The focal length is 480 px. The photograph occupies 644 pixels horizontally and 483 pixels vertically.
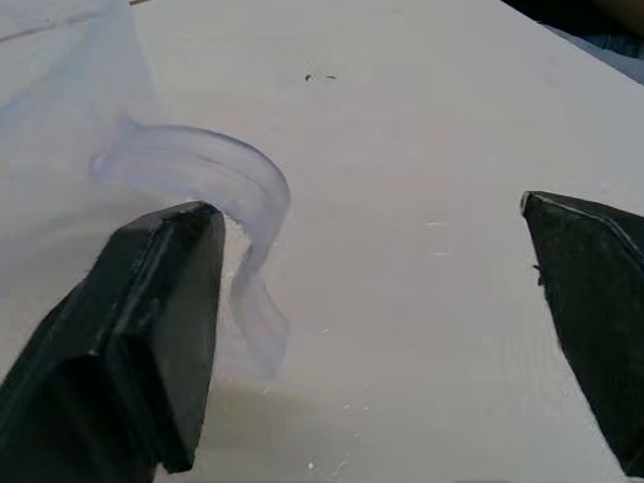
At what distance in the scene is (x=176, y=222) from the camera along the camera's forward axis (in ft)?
0.25

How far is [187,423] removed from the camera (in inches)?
2.74

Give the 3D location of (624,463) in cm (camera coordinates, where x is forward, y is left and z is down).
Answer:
(6.7, -4.2, 3.1)

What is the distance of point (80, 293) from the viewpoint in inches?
2.44

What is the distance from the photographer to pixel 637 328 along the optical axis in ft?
0.21

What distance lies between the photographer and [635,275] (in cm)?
6.4

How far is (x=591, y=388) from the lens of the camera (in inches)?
2.90

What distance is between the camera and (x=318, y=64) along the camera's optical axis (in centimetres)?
24.8

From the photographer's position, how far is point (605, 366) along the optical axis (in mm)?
71

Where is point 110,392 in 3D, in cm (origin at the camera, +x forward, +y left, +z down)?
(5.7, 2.5, 1.8)

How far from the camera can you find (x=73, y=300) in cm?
6.1

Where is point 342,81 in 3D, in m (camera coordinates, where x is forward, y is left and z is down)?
(0.240, -0.010, -0.080)
